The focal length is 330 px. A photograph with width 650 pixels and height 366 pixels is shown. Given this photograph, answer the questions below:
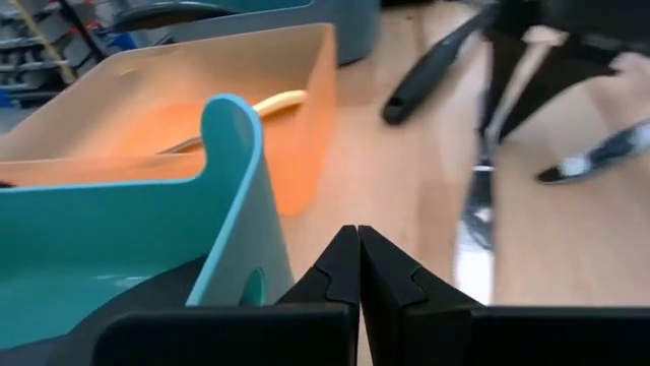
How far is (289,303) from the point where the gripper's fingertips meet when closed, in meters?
0.052

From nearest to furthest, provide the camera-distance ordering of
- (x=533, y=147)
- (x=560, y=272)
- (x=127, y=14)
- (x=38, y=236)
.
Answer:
(x=560, y=272) → (x=38, y=236) → (x=533, y=147) → (x=127, y=14)

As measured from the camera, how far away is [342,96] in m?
0.340

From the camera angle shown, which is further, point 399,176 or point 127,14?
point 127,14

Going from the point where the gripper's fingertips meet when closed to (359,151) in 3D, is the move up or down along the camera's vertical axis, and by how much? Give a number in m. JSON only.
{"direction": "up", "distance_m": 0.047}

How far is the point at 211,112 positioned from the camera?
0.441ft

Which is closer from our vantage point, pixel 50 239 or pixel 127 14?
pixel 50 239

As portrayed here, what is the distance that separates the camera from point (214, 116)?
0.135m

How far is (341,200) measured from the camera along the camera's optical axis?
0.240 m

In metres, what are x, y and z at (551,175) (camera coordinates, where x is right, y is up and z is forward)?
(0.152, 0.007, 0.221)

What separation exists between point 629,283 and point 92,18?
3.213 m

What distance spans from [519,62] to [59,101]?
0.389m

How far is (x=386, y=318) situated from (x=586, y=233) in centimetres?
18.2

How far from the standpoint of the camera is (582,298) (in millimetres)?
164

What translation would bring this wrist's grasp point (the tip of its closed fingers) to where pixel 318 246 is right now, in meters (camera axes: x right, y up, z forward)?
(-0.016, -0.020, 0.105)

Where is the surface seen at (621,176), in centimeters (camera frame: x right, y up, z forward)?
(19.0, 0.6, 21.1)

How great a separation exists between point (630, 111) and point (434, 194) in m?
0.172

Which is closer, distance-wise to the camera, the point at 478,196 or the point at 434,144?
the point at 478,196

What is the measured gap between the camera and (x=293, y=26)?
0.308m

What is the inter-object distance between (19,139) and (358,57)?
0.329 m

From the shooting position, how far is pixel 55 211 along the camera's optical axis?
19.4cm

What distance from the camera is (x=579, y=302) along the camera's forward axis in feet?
0.537

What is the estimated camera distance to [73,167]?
223 mm

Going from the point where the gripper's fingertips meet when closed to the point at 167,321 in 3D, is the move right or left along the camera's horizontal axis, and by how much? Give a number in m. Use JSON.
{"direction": "left", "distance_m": 0.027}

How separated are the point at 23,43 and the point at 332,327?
3102 millimetres

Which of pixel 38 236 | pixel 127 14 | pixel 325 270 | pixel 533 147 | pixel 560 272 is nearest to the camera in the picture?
pixel 325 270

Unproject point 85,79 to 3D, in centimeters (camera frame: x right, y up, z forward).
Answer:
(-24.5, 10.8, 32.9)
